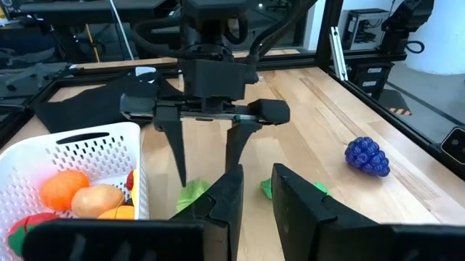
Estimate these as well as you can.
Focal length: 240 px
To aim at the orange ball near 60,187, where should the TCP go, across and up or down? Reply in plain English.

Translate 8.8 inches left and 4.1 inches down.

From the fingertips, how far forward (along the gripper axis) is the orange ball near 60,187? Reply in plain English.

Approx. 5.8 inches.

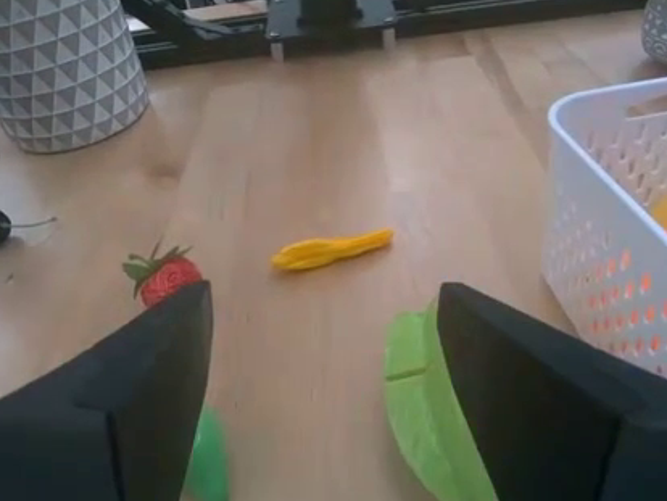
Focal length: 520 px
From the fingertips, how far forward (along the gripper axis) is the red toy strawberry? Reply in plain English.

Approx. 5.4 inches.

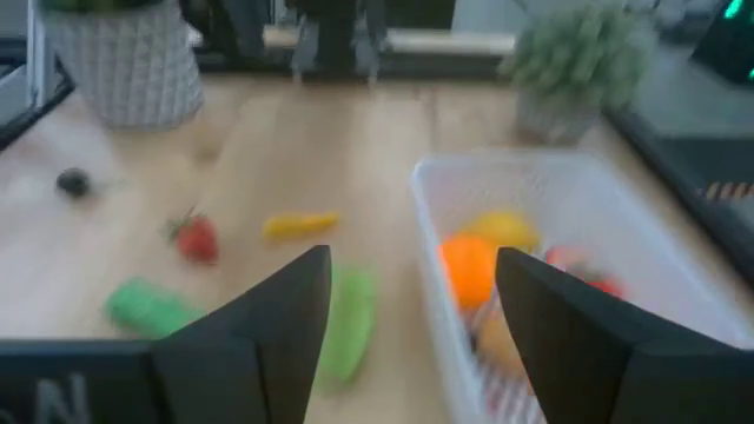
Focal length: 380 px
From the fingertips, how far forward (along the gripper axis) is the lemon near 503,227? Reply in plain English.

Approx. 6.9 inches.

